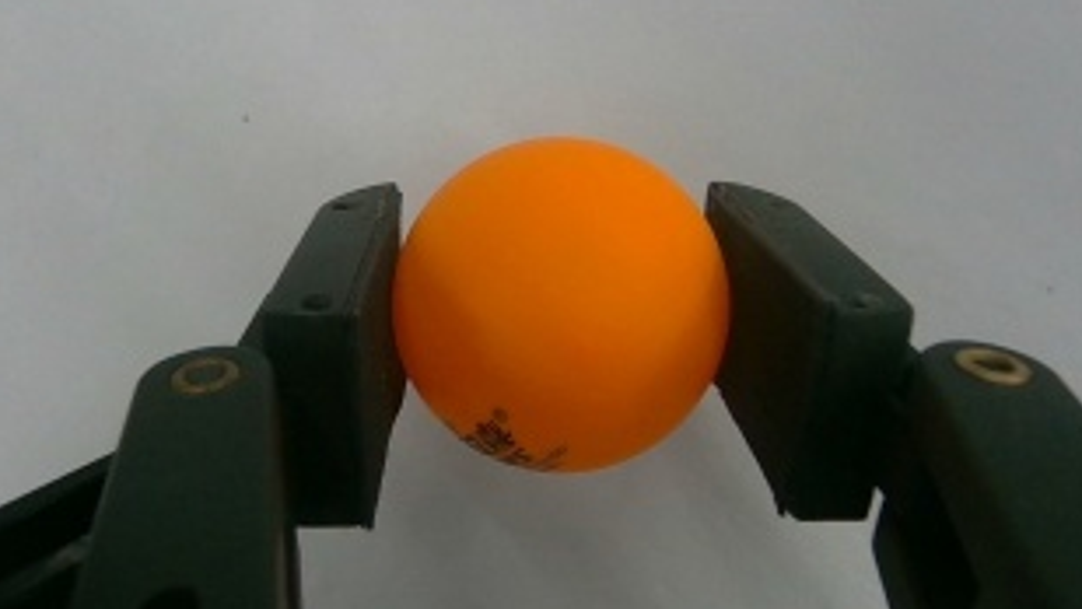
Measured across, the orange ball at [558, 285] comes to 4 centimetres.
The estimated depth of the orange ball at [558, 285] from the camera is 9 centimetres.
